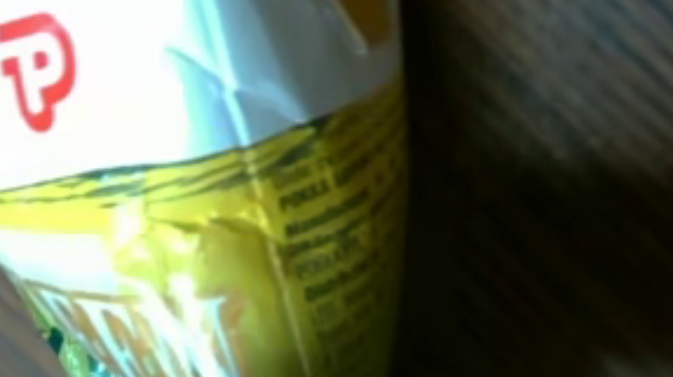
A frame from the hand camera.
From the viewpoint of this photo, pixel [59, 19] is 0.06 meters away.
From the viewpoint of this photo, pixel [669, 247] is 0.09 meters away.
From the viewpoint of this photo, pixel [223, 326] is 0.07 meters away.
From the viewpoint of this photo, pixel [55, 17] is 0.06 meters away.
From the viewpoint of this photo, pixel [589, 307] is 0.10 meters away.
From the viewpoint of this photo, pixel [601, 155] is 0.09 meters away.
